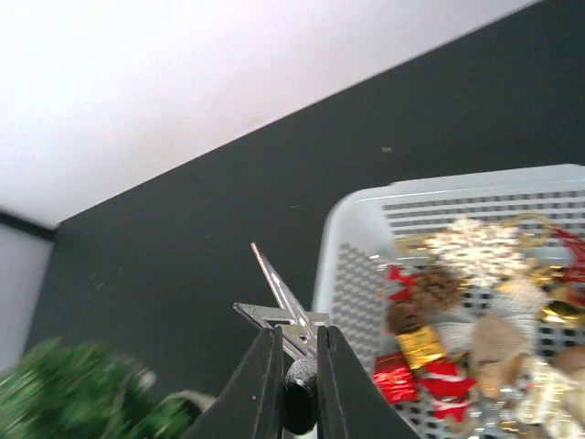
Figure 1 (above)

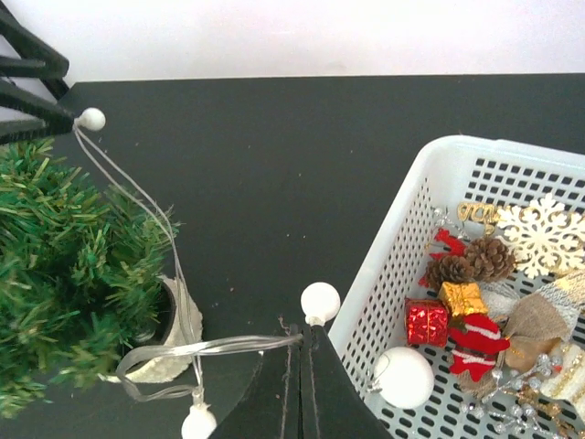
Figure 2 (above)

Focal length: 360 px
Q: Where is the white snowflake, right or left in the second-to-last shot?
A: right
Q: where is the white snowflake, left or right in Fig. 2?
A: right
